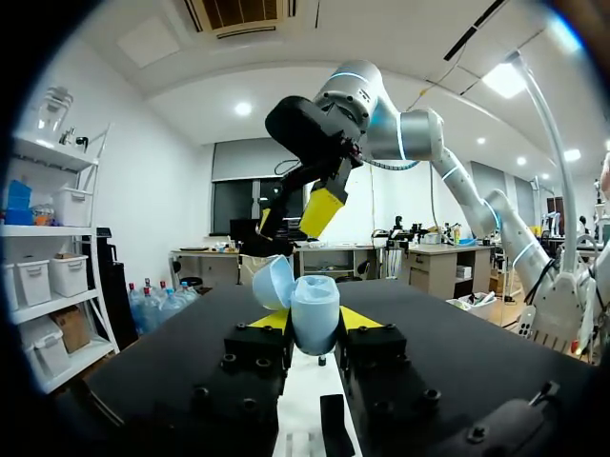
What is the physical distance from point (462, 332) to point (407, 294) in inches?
10.48

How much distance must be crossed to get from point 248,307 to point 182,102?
2.38 metres

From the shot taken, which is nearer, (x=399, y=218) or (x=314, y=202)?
(x=314, y=202)

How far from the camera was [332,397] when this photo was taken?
0.13 meters

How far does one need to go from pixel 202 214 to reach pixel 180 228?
0.49 m

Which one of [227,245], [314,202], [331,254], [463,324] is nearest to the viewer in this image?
[314,202]

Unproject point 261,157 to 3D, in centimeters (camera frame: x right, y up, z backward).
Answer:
(-83.7, 118.9, -295.2)

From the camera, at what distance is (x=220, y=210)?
2987mm

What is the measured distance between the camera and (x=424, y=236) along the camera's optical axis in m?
2.47

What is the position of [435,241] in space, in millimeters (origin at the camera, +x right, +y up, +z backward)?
(1673, -122, -2428)

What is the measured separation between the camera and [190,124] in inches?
80.90

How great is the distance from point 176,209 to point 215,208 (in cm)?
74.0

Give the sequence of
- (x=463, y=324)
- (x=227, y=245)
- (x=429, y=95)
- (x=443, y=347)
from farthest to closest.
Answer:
(x=227, y=245), (x=429, y=95), (x=463, y=324), (x=443, y=347)

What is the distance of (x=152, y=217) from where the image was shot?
1780 mm

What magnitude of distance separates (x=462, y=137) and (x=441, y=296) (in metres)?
2.48

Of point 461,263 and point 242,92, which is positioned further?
point 461,263

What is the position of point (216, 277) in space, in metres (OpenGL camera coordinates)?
(-1.431, -0.660, -2.650)

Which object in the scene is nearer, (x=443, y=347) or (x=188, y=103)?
(x=443, y=347)

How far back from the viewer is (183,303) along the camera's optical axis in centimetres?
132.9

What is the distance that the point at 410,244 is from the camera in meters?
2.02

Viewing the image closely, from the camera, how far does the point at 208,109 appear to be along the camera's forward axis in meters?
1.84

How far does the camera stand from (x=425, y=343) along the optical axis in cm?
26.1

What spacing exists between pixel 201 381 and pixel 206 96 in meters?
2.41
